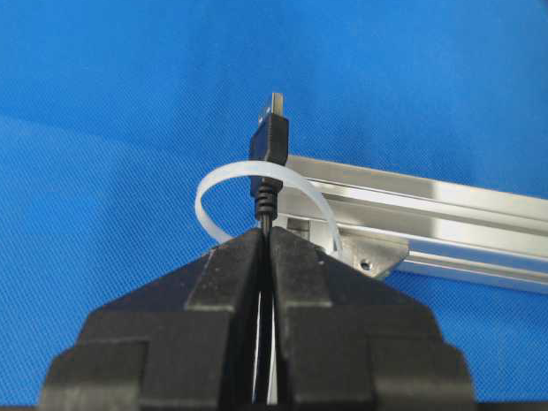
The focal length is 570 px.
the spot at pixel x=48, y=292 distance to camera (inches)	8.3
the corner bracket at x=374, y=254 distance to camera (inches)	8.5
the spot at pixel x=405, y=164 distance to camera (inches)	10.7
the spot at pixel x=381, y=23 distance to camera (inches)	12.8
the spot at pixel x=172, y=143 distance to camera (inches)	10.1
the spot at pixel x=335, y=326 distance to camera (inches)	3.5
